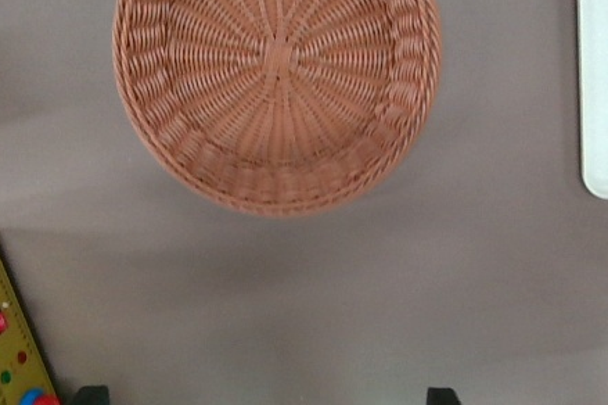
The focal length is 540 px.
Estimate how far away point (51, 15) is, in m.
0.51
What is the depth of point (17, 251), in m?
0.60
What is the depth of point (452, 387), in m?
0.68
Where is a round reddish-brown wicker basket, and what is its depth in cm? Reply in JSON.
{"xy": [279, 25], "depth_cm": 50.7}
